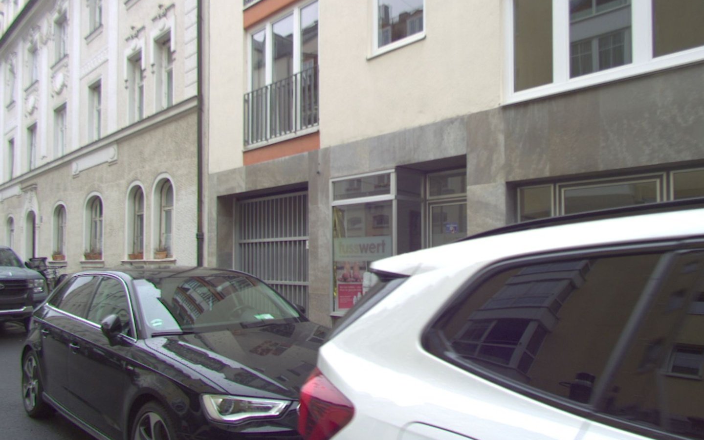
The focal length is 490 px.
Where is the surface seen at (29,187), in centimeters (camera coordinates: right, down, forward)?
(-1268, -122, 2022)

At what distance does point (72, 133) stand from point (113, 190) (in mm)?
4216

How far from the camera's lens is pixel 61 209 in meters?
18.4

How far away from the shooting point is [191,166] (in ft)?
36.7

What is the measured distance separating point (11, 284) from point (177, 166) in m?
3.94

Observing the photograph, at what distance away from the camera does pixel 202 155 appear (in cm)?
1086

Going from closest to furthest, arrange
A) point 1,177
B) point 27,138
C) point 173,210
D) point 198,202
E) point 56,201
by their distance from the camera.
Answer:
point 198,202, point 173,210, point 56,201, point 27,138, point 1,177

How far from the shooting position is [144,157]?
42.5ft

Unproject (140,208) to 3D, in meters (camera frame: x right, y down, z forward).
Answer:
(-5.81, -0.28, 13.92)

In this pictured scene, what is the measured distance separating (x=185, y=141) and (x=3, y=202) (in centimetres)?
1762

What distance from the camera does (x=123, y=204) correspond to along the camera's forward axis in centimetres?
1383

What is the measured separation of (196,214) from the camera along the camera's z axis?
1097cm

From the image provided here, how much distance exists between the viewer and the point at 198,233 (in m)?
10.6

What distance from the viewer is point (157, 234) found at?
12.6 m

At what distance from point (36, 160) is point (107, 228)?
29.7 feet

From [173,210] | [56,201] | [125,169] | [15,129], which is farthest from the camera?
[15,129]

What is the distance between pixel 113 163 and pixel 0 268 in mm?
4869

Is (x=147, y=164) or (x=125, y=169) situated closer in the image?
(x=147, y=164)

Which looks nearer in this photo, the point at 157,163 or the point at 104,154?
the point at 157,163

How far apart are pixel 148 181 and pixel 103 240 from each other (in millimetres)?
3294

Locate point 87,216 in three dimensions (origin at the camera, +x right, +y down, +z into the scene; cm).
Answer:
(-838, -7, 1615)

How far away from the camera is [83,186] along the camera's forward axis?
1617cm

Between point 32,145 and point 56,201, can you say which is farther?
point 32,145
